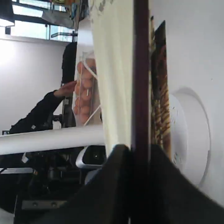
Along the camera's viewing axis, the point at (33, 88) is 356 cm out.
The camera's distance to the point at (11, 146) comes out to 35 cm.
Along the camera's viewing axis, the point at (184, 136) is 35 cm out.
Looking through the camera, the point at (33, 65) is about 355 cm away.
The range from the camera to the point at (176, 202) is 7 cm.
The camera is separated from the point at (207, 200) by 7 cm.
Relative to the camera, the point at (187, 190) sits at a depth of 8 cm.
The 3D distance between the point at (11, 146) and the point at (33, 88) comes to 333 cm.
